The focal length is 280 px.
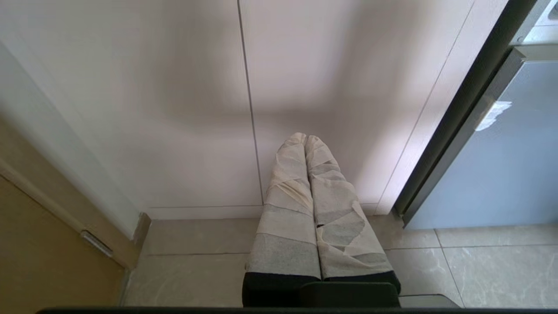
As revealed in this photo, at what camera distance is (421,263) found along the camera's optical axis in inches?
44.92

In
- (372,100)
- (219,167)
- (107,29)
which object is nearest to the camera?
(107,29)

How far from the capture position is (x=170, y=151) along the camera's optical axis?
886 mm

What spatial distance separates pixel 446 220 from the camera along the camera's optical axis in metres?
1.130

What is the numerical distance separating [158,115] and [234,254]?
65.4 cm

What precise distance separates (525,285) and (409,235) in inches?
17.08

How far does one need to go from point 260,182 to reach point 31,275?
663mm

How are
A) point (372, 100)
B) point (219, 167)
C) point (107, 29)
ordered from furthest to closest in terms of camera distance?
point (219, 167) > point (372, 100) > point (107, 29)

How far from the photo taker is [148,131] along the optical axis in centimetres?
80.8

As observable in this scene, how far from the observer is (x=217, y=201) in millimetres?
1138

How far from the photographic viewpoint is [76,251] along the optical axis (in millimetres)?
799

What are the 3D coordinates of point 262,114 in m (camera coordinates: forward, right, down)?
(0.790, -0.047, -0.126)

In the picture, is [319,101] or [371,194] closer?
[319,101]

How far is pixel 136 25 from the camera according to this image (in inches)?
22.62

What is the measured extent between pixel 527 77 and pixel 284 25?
1.749 ft

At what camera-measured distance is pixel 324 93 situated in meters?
0.733

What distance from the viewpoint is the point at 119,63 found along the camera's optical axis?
63.8 cm

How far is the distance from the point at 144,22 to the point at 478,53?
0.743 m

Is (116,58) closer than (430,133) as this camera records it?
Yes

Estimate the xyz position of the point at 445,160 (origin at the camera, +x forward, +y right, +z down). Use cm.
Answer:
(86.2, 50.6, 0.0)

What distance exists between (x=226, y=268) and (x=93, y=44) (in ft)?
2.856

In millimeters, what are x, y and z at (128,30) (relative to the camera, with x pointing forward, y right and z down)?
(581, -309, -267)
